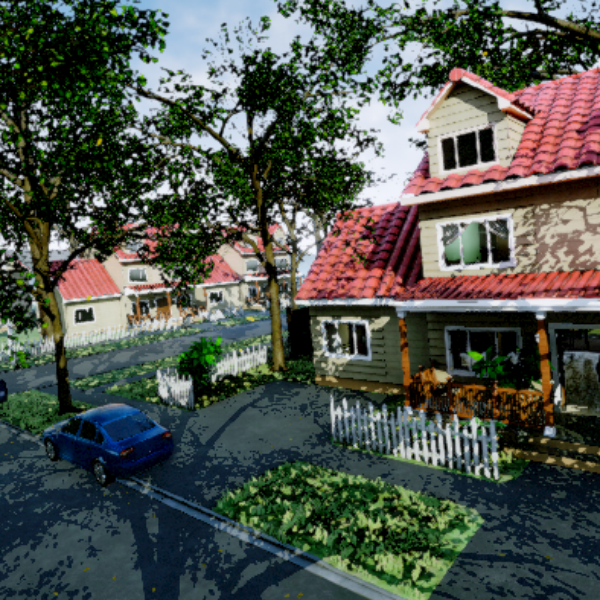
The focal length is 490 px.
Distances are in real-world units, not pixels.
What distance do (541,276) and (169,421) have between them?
37.8ft

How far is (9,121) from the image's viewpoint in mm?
32636

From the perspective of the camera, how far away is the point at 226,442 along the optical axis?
13.6m

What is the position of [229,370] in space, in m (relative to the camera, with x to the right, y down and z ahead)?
(-3.11, 2.99, 20.75)

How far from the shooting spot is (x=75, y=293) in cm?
3891

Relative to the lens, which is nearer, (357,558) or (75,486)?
(357,558)

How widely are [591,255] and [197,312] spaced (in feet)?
123

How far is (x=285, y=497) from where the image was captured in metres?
10.4

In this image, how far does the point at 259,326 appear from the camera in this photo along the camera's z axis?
3970cm

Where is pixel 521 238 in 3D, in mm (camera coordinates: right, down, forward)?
(5622, -1627, 13246)

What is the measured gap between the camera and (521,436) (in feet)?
37.8

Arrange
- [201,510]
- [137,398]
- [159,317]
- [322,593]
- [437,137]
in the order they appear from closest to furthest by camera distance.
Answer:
[322,593], [201,510], [437,137], [137,398], [159,317]

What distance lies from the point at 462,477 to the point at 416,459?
45.4 inches

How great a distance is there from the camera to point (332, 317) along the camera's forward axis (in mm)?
18219

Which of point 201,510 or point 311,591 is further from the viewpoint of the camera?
point 201,510

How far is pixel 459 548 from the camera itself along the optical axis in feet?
27.7

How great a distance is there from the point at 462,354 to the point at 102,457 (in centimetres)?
1493

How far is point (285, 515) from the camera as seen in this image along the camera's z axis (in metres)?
9.56

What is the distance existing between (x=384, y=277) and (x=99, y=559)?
11651 millimetres

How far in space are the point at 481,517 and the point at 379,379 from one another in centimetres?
806

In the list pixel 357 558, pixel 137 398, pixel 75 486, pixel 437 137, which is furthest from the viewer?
pixel 137 398

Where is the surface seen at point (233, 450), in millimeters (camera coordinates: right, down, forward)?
(-1815, 3949, 13009)

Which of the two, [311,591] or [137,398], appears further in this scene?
[137,398]
